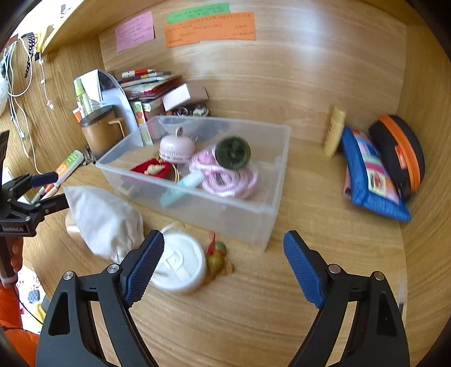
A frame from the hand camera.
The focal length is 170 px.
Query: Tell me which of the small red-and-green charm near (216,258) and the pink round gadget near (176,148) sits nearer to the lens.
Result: The small red-and-green charm
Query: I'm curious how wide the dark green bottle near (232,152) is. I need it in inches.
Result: Approximately 1.6 in
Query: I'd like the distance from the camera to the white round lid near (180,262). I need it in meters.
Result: Approximately 0.155 m
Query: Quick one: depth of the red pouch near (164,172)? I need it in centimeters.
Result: Approximately 26.3 cm
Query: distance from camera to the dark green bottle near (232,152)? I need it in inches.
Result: Approximately 7.7 in
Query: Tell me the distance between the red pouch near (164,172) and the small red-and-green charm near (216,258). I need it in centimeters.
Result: Approximately 15.9 cm
